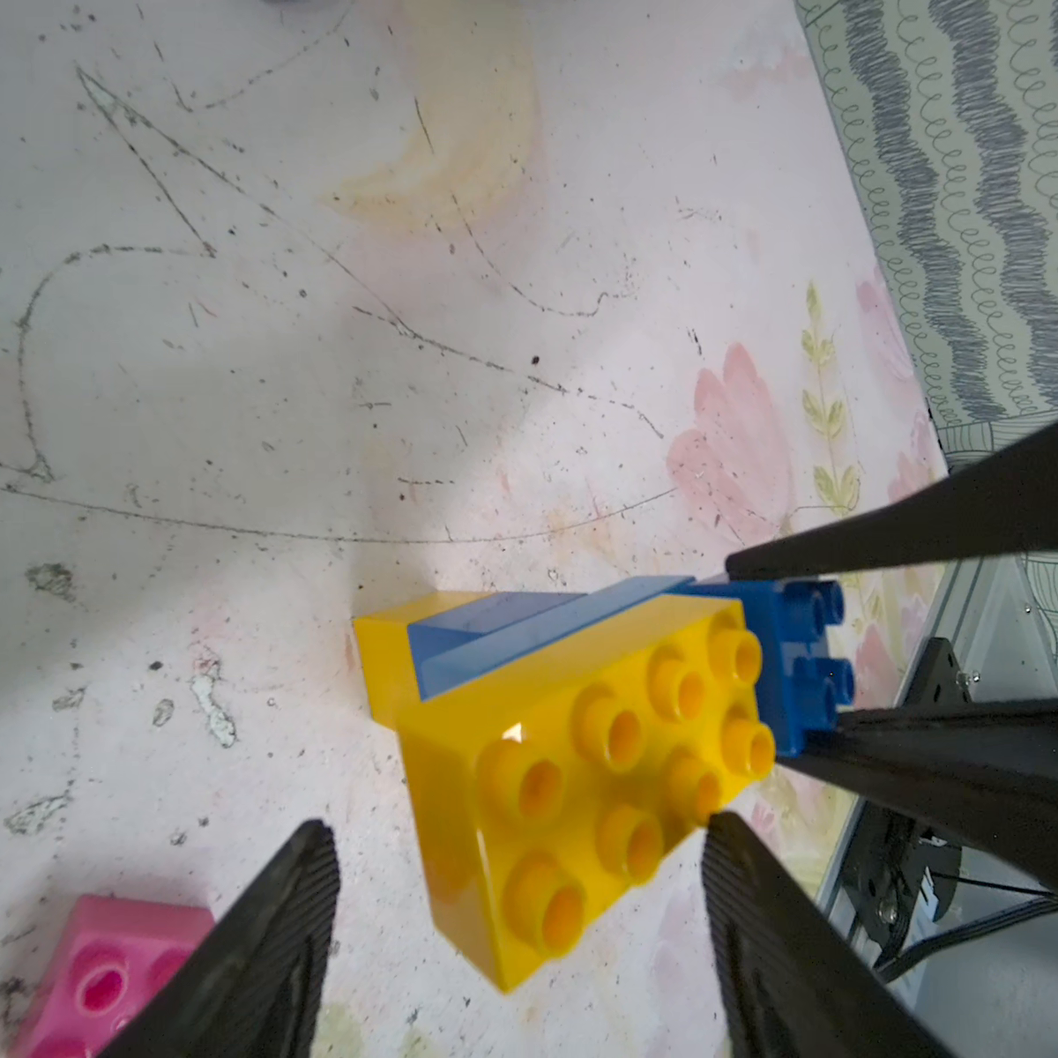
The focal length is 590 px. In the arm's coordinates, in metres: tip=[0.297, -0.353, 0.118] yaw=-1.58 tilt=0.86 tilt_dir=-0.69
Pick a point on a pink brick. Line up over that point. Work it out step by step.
Pink brick: at (124, 945)
Going straight down, the gripper lands at: (522, 850)
Gap right in the image ≈ -0.047 m
Gap up in the image ≈ -0.031 m
Image right, in the arm's axes = (cos(yaw), sin(yaw)) = (cos(-1.58), sin(-1.58)) = (-0.009, -1.000)
Image up, in the arm's axes = (-sin(yaw), cos(yaw)) = (1.000, -0.009)
Move = gap right × image right + gap up × image up = -0.047 × (-0.009, -1.000) + (-0.031) × (1.000, -0.009) = (-0.031, 0.047) m
Goal = tip + move = (0.297, -0.353) + (-0.031, 0.047) = (0.266, -0.306) m
Length of the move = √((-0.031)² + 0.047²) = 0.056 m
Lined up before moving (within 0.02 m)? 0.056 ≥ 0.02, so no
